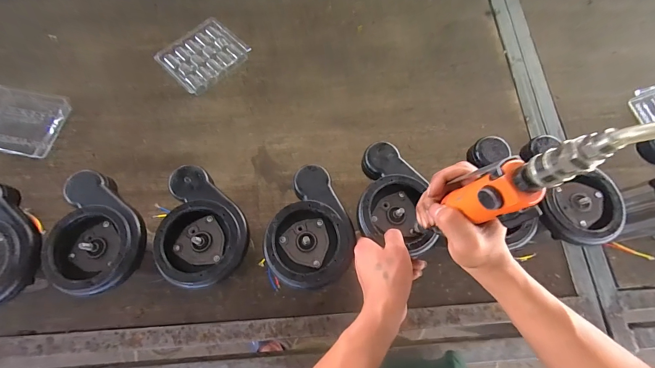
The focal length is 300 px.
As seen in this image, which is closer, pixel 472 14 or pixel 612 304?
pixel 612 304

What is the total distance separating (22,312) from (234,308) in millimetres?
368

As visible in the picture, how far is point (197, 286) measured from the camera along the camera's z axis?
0.380m

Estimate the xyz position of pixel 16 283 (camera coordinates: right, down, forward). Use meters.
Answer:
(-0.403, 0.129, 0.386)

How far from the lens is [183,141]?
65.5 cm

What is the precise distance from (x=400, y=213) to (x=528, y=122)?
1.625 ft

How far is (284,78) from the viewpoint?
0.714 meters

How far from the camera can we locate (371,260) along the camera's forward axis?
0.360 meters

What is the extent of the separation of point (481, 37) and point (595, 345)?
72.9 centimetres

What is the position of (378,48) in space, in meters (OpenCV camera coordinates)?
(0.129, -0.342, 0.752)

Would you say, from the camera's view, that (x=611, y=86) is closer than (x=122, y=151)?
No

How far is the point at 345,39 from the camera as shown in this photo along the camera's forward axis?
2.497 ft

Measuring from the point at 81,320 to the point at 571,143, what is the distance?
2.438 feet

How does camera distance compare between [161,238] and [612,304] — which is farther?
[612,304]

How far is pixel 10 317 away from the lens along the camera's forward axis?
51.2 centimetres

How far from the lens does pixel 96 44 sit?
2.462 feet

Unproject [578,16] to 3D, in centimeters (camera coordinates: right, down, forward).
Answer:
(69.2, -46.2, 82.1)

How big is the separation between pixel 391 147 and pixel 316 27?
0.486 metres

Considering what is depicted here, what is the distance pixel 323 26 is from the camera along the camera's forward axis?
0.771 meters

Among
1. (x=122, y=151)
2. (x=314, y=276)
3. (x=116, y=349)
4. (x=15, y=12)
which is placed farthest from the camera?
(x=15, y=12)

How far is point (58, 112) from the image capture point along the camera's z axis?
0.648m

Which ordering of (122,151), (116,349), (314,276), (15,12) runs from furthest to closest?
1. (15,12)
2. (122,151)
3. (116,349)
4. (314,276)

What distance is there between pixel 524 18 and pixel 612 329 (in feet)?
2.466
